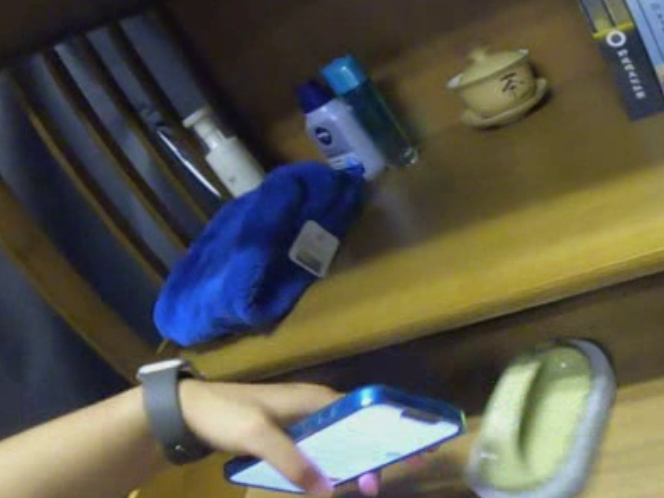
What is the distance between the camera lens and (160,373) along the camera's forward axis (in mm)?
299

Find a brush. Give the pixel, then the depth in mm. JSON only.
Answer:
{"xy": [539, 426], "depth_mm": 306}

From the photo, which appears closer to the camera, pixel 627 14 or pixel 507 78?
pixel 627 14

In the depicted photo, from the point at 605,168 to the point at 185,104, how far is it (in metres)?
0.506

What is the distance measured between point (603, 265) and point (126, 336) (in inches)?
16.33

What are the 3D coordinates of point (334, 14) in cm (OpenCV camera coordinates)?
(-2.2, -30.1, 58.4)

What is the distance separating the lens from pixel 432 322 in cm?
29.5

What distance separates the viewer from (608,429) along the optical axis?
0.287 metres

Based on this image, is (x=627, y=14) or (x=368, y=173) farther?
(x=368, y=173)

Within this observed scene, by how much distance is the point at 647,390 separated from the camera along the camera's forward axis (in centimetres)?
28.9

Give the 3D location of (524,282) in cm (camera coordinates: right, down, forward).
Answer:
(9.6, 1.9, 26.7)

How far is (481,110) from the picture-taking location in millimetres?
500

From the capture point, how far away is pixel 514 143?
45.1 centimetres

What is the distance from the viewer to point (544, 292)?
0.256 metres

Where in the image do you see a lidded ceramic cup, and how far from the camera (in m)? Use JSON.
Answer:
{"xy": [497, 85], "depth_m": 0.472}

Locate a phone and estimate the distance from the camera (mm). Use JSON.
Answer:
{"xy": [348, 436], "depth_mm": 259}

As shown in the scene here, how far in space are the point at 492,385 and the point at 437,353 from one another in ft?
0.234

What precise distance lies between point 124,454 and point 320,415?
0.402 feet

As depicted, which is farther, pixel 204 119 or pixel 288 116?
pixel 288 116

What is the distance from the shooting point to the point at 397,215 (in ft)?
1.494

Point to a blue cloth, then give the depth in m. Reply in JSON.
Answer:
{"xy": [249, 254], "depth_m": 0.415}
